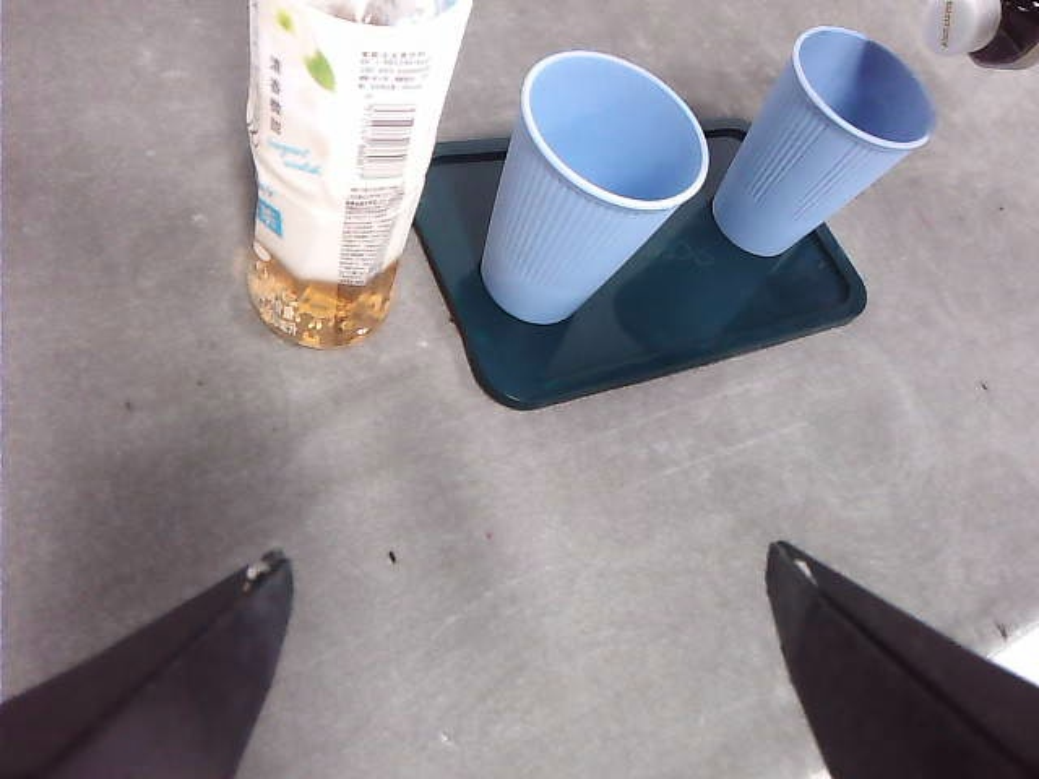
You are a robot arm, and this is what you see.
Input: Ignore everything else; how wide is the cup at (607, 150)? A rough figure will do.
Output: About 7 cm
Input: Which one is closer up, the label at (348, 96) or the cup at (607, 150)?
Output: The label
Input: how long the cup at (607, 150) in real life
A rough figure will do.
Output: About 12 cm
